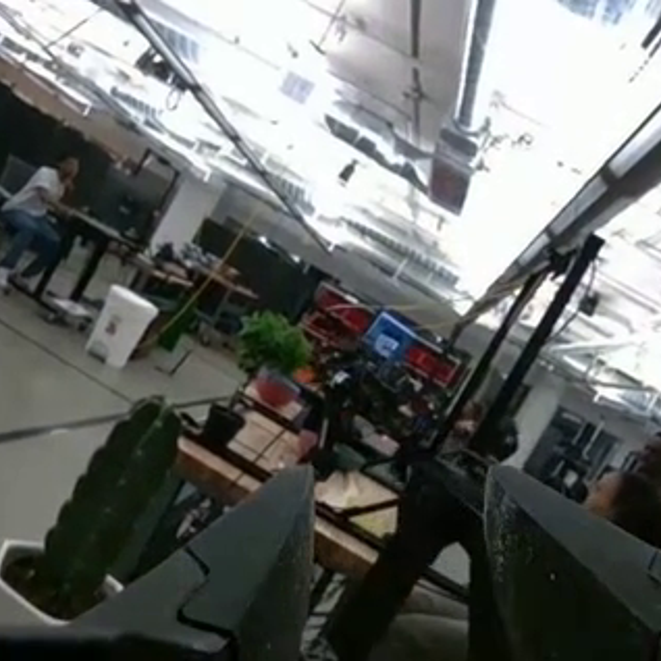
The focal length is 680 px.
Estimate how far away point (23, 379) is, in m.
4.38
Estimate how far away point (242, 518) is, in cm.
8.2
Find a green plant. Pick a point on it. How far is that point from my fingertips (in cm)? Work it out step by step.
Where the fingertips would meet: at (409, 497), depth ≈ 11.0 cm
Green plant: at (271, 341), depth ≈ 200.2 cm
Forward = object depth − fingertip depth = 200.2 − 11.0 = 189.2 cm
Right of the fingertips ≈ -23.5 cm
Down from the fingertips ≈ -13.1 cm
Distance = √(forward² + right² + down²) = √(189.2² + (-23.5)² + (-13.1)²) = 191.1 cm
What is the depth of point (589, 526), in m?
0.08
